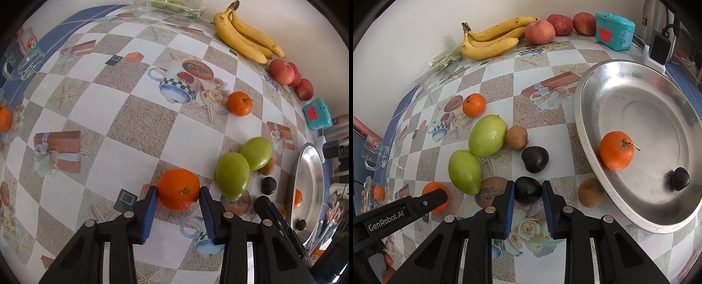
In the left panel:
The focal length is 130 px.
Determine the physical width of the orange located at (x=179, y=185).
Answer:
37 millimetres
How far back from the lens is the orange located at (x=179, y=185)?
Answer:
105 millimetres
